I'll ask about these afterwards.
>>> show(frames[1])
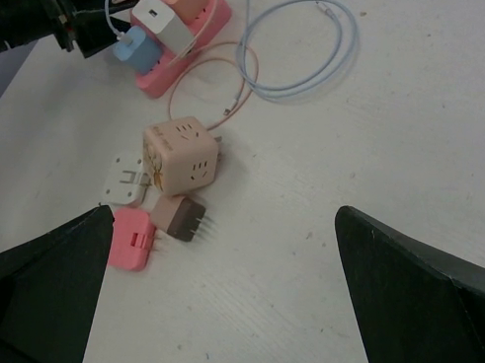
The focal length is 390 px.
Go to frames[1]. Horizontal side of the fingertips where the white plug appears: left
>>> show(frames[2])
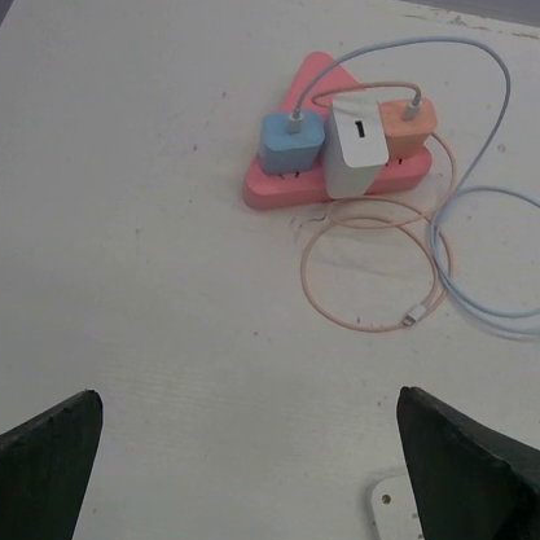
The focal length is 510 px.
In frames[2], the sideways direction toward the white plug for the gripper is right.
